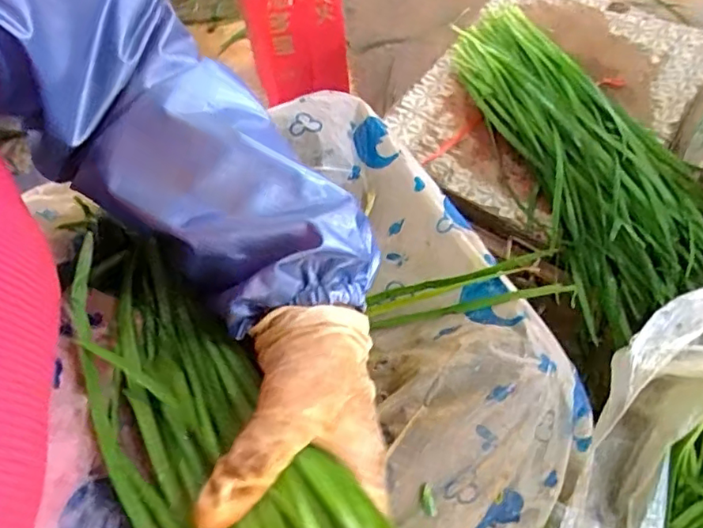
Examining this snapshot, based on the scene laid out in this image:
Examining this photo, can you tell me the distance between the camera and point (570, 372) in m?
0.376

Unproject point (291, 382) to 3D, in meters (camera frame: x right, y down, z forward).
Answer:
(-0.027, 0.053, 0.256)

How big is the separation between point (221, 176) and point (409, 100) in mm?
478

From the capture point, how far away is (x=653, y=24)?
0.741 m

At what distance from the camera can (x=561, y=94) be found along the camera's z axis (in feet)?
2.067

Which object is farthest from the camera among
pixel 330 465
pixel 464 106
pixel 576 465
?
pixel 464 106

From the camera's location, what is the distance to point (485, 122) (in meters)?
0.689

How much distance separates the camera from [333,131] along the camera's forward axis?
18.53 inches

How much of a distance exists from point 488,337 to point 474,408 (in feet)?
0.170

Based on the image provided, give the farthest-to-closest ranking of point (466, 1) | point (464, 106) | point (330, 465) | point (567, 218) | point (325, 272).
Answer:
point (466, 1) → point (464, 106) → point (567, 218) → point (325, 272) → point (330, 465)

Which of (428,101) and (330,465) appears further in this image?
(428,101)

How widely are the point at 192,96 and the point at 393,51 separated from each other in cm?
90.6

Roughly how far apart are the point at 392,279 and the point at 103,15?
262 millimetres

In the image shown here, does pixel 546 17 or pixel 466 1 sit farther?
pixel 466 1

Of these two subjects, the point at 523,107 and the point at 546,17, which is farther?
the point at 546,17

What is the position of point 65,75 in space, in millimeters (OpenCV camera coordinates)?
(-130, -85, 259)

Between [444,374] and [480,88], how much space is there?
1.490 ft

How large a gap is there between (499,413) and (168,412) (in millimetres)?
191

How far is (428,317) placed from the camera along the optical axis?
0.416 m

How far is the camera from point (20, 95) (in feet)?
0.838

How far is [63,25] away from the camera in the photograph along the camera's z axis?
0.814 ft

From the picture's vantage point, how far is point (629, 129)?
0.616 metres

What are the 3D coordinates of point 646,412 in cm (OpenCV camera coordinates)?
(22.4, 11.2, 43.5)
